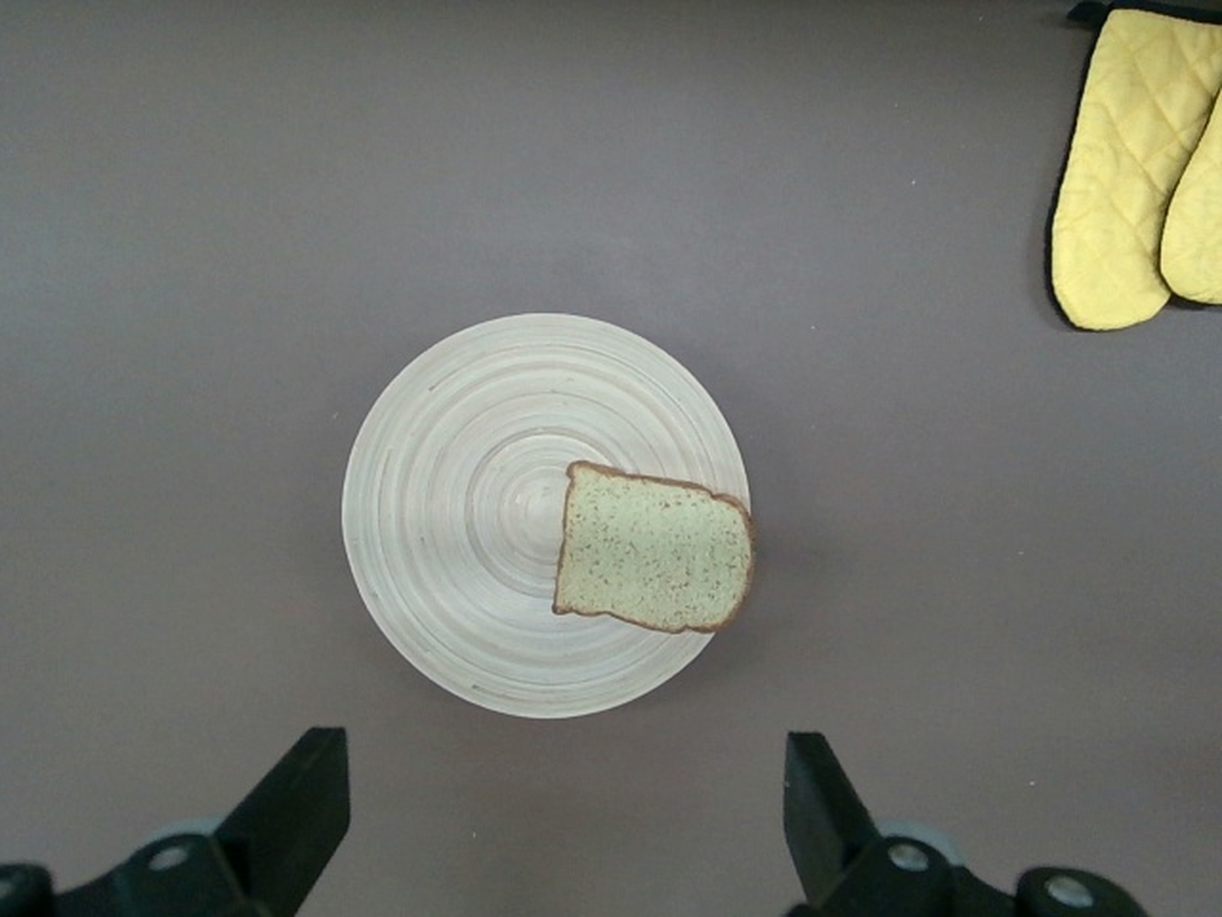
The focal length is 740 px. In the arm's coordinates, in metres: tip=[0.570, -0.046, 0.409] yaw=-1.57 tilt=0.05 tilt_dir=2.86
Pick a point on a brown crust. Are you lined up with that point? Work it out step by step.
Brown crust: at (604, 469)
Spot straight below the gripper: (610, 482)
Offset right in the picture ≈ -0.005 m
Offset up in the picture ≈ 0.009 m
Picture right, in the arm's axes = (cos(yaw), sin(yaw)) = (cos(-1.57), sin(-1.57)) = (0.001, -1.000)
Picture up, in the arm's axes = (-sin(yaw), cos(yaw)) = (1.000, 0.001)
Move = offset right · picture right + offset up · picture up = -0.005 · (0.001, -1.000) + 0.009 · (1.000, 0.001) = (0.009, 0.005) m
Target = tip + move = (0.570, -0.046) + (0.009, 0.005) = (0.579, -0.041) m
Length of the move = √(0.009² + 0.005²) = 0.010 m
Lined up (within 0.02 m)? 0.010 < 0.02, so yes
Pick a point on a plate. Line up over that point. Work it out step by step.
Plate: at (455, 482)
Spot straight below the gripper: (610, 482)
Offset right in the picture ≈ -0.118 m
Offset up in the picture ≈ -0.001 m
Picture right, in the arm's axes = (cos(yaw), sin(yaw)) = (cos(-1.57), sin(-1.57)) = (0.001, -1.000)
Picture up, in the arm's axes = (-sin(yaw), cos(yaw)) = (1.000, 0.001)
Move = offset right · picture right + offset up · picture up = -0.118 · (0.001, -1.000) + (-0.001) · (1.000, 0.001) = (-0.001, 0.118) m
Target = tip + move = (0.570, -0.046) + (-0.001, 0.118) = (0.569, 0.072) m
Length of the move = √((-0.001)² + 0.118²) = 0.118 m
Already lined up (within 0.02 m)? 0.118 ≥ 0.02, so no
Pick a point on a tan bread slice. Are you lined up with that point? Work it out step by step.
Tan bread slice: at (655, 553)
Spot straight below the gripper: (610, 482)
Offset right in the picture ≈ 0.032 m
Offset up in the picture ≈ -0.051 m
Picture right, in the arm's axes = (cos(yaw), sin(yaw)) = (cos(-1.57), sin(-1.57)) = (0.001, -1.000)
Picture up, in the arm's axes = (-sin(yaw), cos(yaw)) = (1.000, 0.001)
Move = offset right · picture right + offset up · picture up = 0.032 · (0.001, -1.000) + (-0.051) · (1.000, 0.001) = (-0.051, -0.032) m
Target = tip + move = (0.570, -0.046) + (-0.051, -0.032) = (0.519, -0.078) m
Length of the move = √((-0.051)² + (-0.032)²) = 0.060 m
Lined up (within 0.02 m)? 0.060 ≥ 0.02, so no
